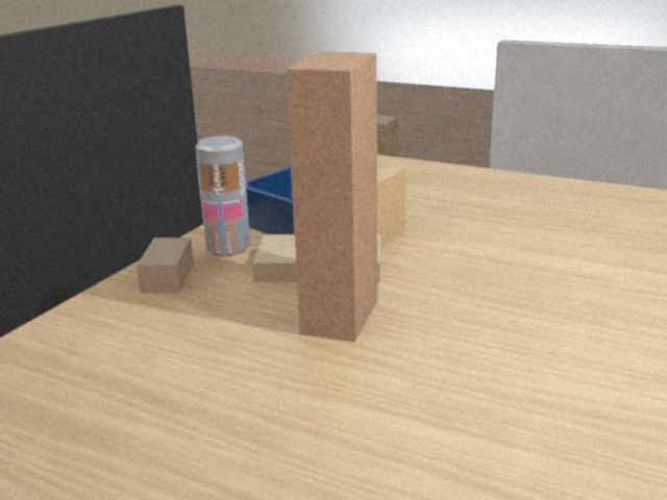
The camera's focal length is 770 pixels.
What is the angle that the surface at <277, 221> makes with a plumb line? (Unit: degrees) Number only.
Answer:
0
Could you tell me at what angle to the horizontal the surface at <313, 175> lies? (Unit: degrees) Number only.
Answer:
90
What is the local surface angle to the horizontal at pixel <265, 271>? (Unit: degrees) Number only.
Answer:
90
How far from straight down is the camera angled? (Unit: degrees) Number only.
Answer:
66
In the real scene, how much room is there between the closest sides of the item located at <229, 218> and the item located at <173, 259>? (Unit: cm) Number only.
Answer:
2.8
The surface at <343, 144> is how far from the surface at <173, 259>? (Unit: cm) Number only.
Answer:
27.1
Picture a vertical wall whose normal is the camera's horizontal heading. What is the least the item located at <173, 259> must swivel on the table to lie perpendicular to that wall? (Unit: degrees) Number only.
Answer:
2
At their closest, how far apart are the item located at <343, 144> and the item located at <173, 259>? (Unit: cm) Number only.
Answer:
15.5
